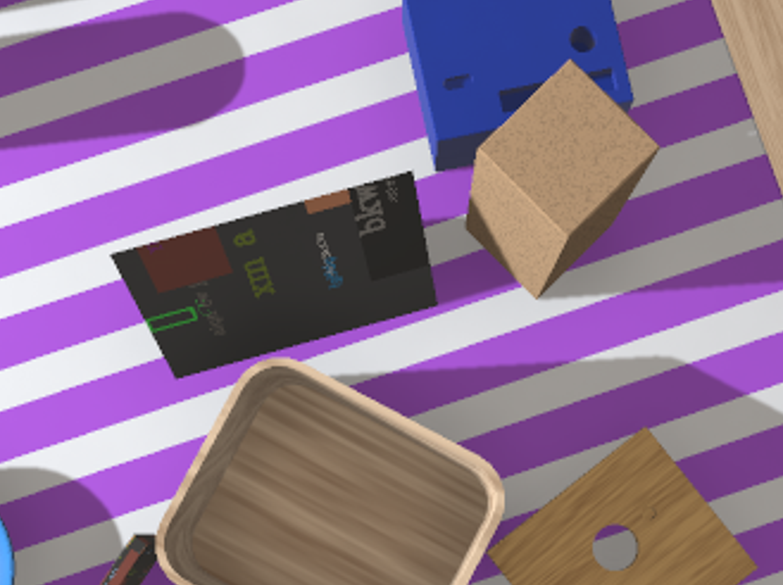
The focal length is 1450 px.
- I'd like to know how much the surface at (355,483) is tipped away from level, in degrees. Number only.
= 0
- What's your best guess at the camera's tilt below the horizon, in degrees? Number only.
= 80
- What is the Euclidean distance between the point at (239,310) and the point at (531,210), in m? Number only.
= 0.167
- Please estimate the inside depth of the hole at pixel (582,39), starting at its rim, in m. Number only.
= 0.022
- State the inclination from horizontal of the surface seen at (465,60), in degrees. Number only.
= 0
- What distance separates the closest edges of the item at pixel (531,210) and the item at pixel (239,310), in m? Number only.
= 0.024
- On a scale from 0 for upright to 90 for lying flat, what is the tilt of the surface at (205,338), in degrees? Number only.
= 24
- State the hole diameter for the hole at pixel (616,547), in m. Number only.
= 0.023
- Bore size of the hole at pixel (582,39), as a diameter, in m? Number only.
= 0.013
